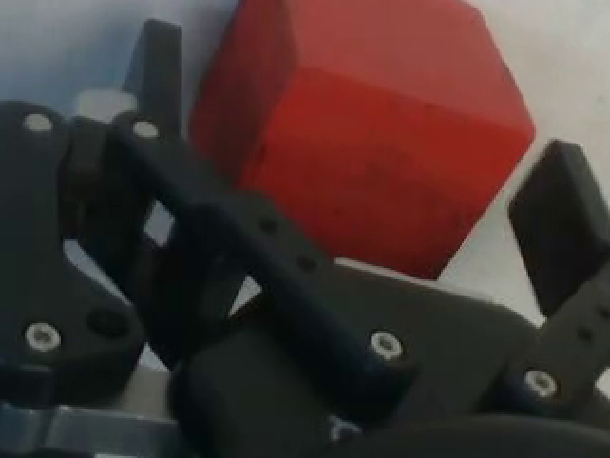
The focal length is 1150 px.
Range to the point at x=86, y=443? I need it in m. About 0.146 metres
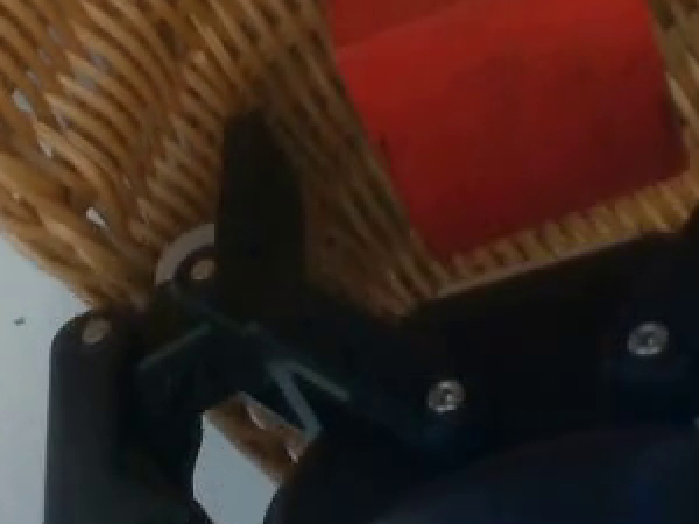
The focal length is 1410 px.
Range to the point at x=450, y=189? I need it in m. About 0.247 metres
